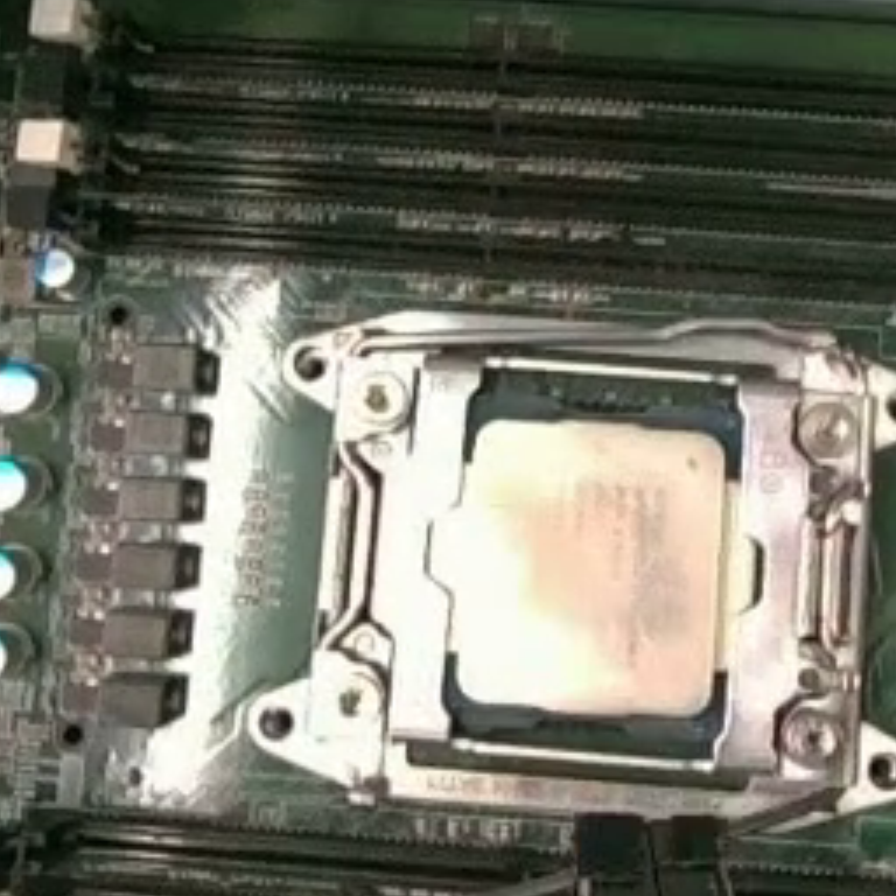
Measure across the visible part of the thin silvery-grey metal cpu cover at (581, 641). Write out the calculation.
Real span ≈ 7.5 cm
Endpoints: (568, 818), (606, 326)
Span in pixels = √((606 - 568)² + (818 - 326)²) = 493 px
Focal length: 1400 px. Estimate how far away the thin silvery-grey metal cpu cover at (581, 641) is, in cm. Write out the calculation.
Distance = focal length × real span / span in pixels = 1400 × 7.5 / 493 = 21.3 cm
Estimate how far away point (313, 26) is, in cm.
22.8
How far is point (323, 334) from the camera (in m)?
0.221
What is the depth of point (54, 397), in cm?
22.1
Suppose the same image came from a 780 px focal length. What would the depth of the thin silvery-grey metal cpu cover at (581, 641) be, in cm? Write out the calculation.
Distance = focal length × real span / span in pixels = 780 × 7.5 / 493 = 11.9 cm
